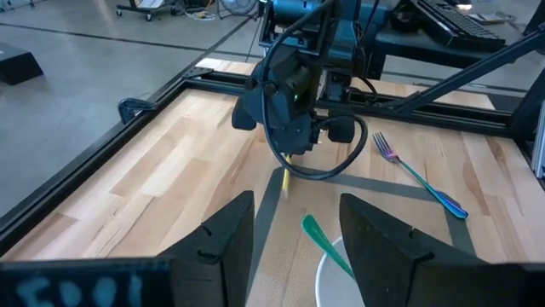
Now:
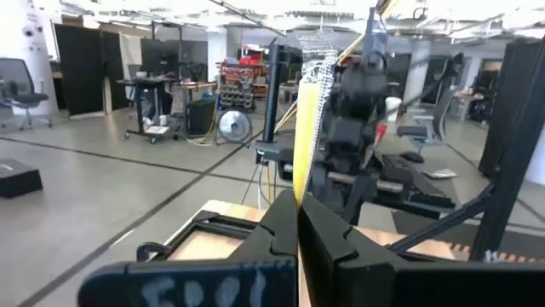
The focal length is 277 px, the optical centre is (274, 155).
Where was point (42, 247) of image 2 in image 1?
[58, 129]
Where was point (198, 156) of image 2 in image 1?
[201, 32]
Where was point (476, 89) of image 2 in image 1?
out of view
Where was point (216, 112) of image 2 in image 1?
out of view
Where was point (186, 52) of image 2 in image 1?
out of view
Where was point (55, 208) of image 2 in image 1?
[61, 93]
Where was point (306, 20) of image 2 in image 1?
out of view
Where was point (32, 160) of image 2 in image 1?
[24, 44]
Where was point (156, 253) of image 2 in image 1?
[140, 111]
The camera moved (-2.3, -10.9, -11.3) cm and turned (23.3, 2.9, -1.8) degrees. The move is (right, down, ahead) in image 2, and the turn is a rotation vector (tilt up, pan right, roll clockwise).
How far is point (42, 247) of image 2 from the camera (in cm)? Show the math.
Same point in image 1: (58, 129)
Lens distortion: small
Corrected for the turn = (58, 129) rotated by (-23.3, -2.9, 1.8) degrees = (24, 238)
Parallax in x = 24 − 42 = -18 px
Pixels from centre = 24 − 274 = -250 px
Depth = (focal length × move right − pixels from centre × move ahead) / parallax = (277 × (-2.3) − (-250) × (-11.3)) / (-18) = (-637.1 − 2825) / (-18) = -3462.1 / (-18) = 192.3 cm
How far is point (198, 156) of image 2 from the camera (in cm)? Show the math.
Same point in image 1: (201, 32)
Lens distortion: small
Corrected for the turn = (201, 32) rotated by (-23.3, -2.9, 1.8) degrees = (195, 149)
Parallax in y = 149 − 156 = -7 px, too small to triangulate
Estimated depth ≈ 387.2 cm
